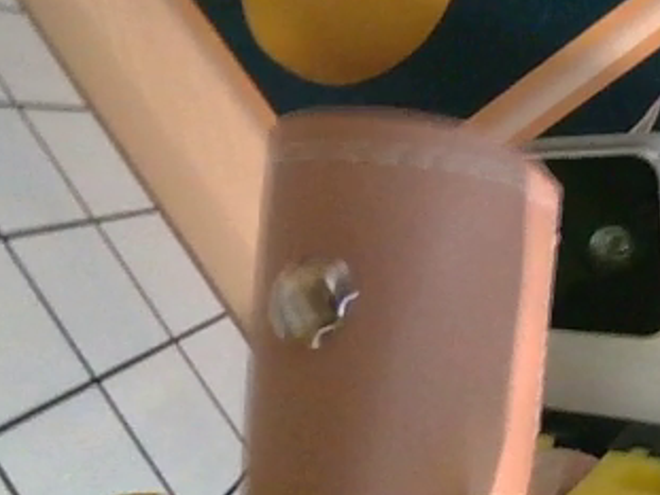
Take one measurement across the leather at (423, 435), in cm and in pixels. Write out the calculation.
True span ≈ 3.3 cm
Endpoints: (249, 418), (534, 446)
Apparent span = sqrt((534 - 249)^2 + (446 - 418)^2) = 286 px
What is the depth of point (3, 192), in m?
0.515
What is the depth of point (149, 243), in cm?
62.7
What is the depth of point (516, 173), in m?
0.091
